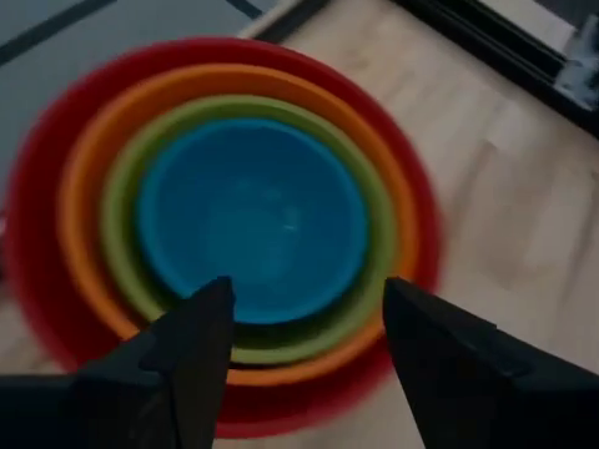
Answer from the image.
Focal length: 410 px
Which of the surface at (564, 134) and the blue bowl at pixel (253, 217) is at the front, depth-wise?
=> the blue bowl at pixel (253, 217)
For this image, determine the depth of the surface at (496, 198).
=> 428 mm
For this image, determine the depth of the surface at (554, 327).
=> 380 mm
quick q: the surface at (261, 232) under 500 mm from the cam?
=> yep
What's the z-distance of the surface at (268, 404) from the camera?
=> 214 mm
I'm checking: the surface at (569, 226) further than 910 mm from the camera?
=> nope
